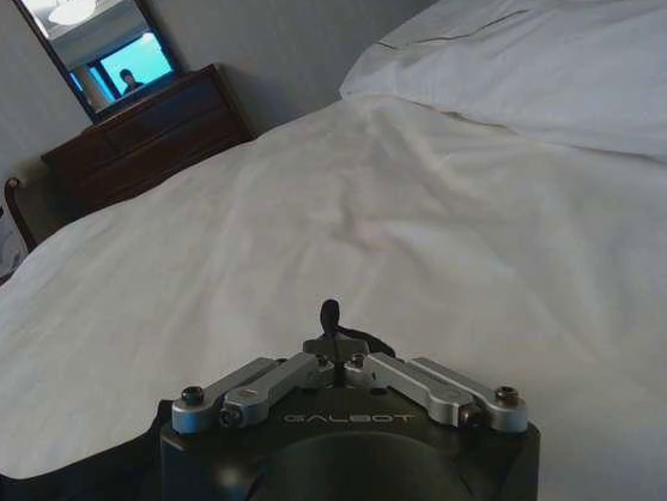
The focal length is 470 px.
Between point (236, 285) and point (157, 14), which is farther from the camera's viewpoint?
point (157, 14)

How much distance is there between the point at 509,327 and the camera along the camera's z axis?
0.294 meters

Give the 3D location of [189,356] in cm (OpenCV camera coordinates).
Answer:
(-12.7, 9.4, 41.0)

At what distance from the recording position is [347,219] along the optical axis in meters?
0.500

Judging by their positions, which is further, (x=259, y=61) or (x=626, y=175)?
(x=259, y=61)

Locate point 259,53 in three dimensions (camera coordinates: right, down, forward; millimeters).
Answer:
(-491, -1299, 3039)

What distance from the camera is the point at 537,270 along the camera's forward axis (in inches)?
12.65

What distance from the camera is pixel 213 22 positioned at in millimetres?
2924

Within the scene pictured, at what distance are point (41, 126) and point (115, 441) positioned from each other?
3.334m

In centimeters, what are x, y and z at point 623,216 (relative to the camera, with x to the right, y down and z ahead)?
(19.5, -2.3, 32.5)

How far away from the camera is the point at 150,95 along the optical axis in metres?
2.596

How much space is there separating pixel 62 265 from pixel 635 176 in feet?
3.092

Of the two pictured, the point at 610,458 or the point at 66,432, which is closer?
the point at 610,458

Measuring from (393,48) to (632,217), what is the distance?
975mm

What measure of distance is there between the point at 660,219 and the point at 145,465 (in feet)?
1.233

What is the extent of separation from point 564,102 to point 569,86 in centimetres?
1.4

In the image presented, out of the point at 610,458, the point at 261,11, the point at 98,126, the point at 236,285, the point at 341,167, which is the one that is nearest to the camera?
the point at 610,458

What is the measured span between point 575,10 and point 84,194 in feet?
9.398

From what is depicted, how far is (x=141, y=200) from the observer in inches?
45.81

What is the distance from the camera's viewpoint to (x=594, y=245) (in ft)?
1.028

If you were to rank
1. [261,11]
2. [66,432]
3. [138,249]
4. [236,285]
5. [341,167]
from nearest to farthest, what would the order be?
[66,432], [236,285], [341,167], [138,249], [261,11]

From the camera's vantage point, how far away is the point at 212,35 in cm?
295.4

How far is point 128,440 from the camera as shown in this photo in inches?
13.62
